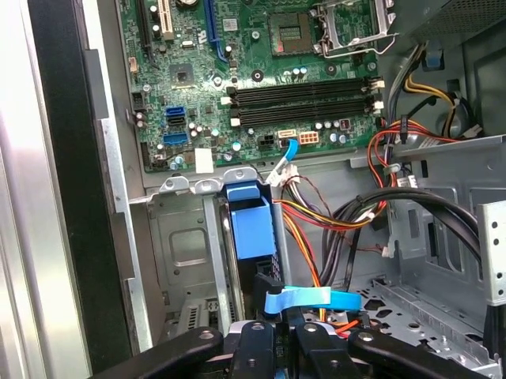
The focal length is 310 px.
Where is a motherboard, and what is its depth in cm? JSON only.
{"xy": [232, 78], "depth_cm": 30.5}
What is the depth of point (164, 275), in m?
0.317
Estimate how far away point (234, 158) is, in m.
0.308
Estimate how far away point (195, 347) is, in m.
0.099
